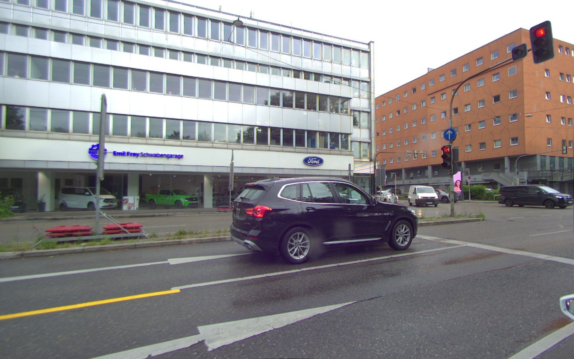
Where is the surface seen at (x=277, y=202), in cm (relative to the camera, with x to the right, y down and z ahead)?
(-21, 37, 547)

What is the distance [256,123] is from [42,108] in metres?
16.3

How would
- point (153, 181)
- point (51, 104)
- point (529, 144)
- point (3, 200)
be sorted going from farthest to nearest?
point (529, 144), point (153, 181), point (51, 104), point (3, 200)

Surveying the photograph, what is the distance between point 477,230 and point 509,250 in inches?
121

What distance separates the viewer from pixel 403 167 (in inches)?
3114

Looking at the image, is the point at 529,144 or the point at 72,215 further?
the point at 529,144

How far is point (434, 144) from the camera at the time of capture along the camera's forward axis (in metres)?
66.1

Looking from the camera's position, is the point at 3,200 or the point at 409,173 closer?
the point at 3,200

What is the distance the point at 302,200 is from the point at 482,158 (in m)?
65.7

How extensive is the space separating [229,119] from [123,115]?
8735 millimetres

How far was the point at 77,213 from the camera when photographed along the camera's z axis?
18630mm

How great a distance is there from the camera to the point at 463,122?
196 ft

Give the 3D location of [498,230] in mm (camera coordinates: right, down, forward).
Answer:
(7081, 1575, 9976)

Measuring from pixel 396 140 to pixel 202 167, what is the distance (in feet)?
214

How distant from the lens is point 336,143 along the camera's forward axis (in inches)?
1206

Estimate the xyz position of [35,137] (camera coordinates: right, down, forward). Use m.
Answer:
(-17.50, -2.95, 20.28)

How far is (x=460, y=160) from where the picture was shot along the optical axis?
198ft

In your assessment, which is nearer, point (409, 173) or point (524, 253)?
point (524, 253)

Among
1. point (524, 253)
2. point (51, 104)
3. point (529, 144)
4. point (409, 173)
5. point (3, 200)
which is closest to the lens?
point (524, 253)

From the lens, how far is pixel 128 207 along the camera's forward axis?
2256 centimetres

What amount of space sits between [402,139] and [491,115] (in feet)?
74.7

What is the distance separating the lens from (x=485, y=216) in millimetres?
14587

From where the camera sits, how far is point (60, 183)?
1109 inches
